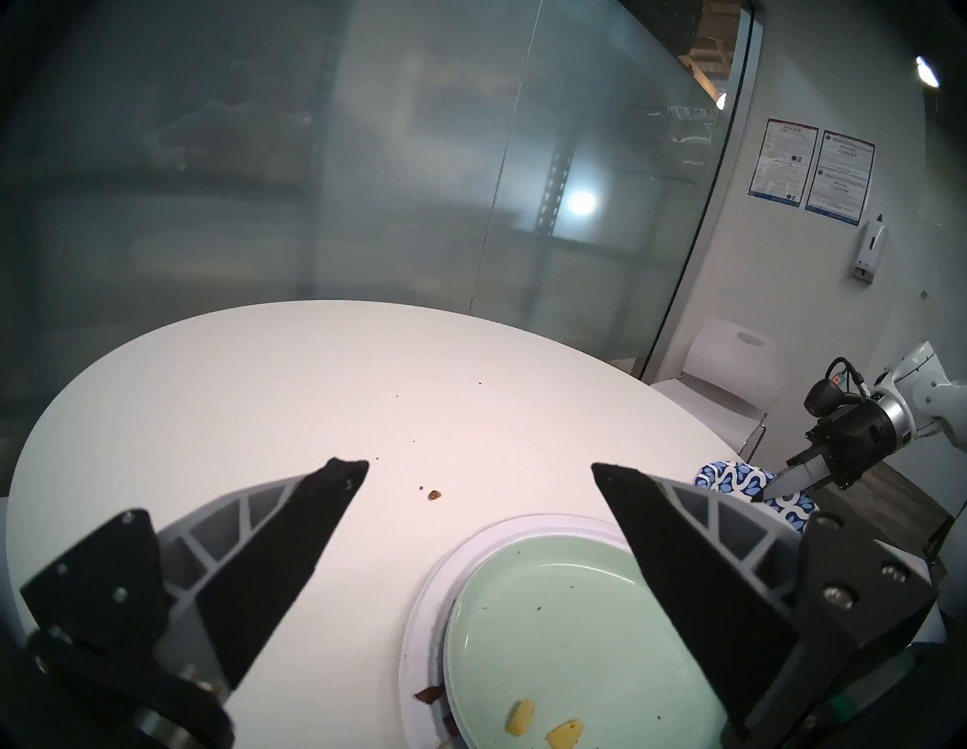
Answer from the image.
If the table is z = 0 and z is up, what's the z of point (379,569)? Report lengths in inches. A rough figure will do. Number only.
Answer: 0
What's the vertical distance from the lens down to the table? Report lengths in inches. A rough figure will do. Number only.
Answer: 9
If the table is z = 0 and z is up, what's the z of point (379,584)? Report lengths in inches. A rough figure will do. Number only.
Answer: 0
